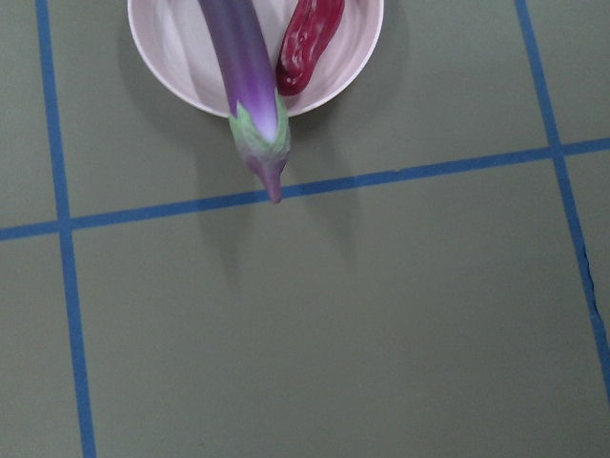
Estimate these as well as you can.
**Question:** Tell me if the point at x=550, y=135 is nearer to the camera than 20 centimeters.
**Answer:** No

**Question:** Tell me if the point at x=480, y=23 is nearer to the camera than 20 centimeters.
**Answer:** No

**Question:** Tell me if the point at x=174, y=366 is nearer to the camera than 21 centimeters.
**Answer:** No

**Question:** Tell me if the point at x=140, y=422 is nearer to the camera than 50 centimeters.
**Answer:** Yes

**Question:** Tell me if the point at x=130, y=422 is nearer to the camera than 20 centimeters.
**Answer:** No

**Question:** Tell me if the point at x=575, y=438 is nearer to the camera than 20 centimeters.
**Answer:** No

